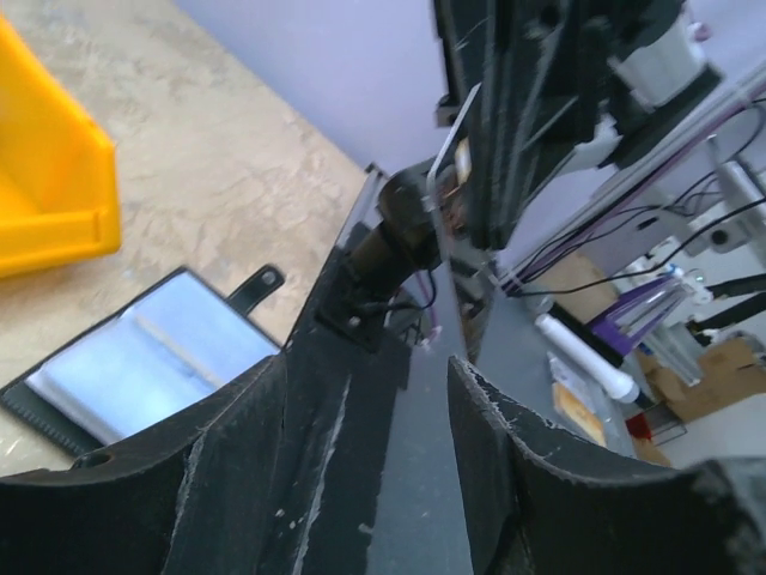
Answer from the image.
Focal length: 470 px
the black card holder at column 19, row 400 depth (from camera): 22.9 cm
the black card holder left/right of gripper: left
